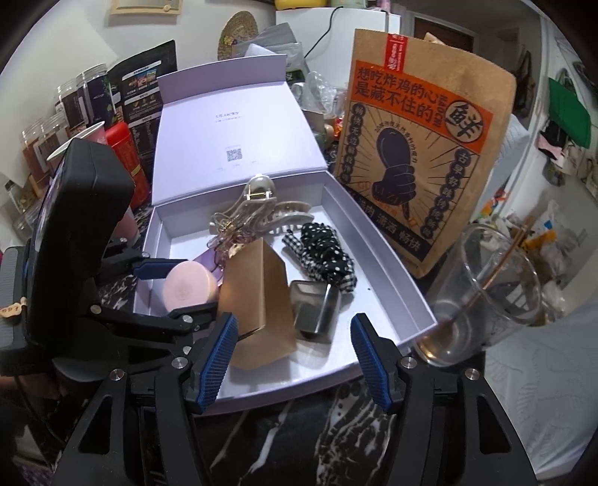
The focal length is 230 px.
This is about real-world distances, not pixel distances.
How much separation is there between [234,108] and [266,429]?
397 mm

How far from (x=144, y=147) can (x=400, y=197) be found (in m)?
0.430

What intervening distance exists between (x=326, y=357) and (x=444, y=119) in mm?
221

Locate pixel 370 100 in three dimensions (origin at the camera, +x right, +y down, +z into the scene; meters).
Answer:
(0.073, -0.149, 0.176)

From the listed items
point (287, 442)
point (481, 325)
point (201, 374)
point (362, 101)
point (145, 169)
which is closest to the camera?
point (201, 374)

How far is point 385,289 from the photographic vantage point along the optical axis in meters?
0.201

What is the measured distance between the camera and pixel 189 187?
24.6cm

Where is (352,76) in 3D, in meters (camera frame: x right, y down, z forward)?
(0.057, -0.175, 0.170)

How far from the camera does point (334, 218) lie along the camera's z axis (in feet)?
0.925

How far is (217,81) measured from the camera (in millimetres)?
293

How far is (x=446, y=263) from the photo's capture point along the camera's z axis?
144 millimetres

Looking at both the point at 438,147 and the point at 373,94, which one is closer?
the point at 438,147

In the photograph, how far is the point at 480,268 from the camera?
0.503 ft

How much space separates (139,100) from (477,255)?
0.531 meters

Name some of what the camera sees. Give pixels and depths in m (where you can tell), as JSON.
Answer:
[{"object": "tall brown snack bag", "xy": [422, 157], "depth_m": 0.167}, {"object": "gold box", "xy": [258, 303], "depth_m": 0.141}, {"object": "open lilac gift box", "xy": [392, 284], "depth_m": 0.190}, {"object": "stick", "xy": [500, 264]}, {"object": "round pink compact", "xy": [189, 286], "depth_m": 0.172}, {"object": "dotted scrunchie", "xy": [329, 251], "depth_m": 0.196}]

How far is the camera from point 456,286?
0.394 ft

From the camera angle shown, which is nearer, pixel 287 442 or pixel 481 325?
pixel 481 325

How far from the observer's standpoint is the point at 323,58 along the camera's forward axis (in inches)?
26.45
